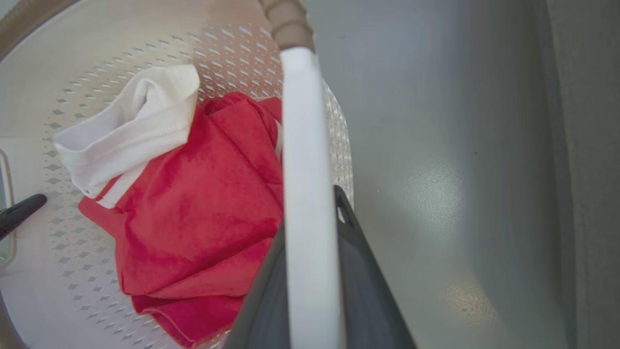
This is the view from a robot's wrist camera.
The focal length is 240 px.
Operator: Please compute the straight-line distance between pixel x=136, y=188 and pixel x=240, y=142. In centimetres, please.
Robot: 8.1 centimetres.
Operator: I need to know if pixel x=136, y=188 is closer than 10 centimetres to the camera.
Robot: Nope.
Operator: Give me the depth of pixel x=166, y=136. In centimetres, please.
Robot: 15.6 centimetres.
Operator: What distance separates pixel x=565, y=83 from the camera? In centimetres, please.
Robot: 15.9 centimetres.
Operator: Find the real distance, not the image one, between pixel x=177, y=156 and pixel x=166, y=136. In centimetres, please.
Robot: 1.5 centimetres.
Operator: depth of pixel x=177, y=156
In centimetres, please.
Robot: 16.0 centimetres.
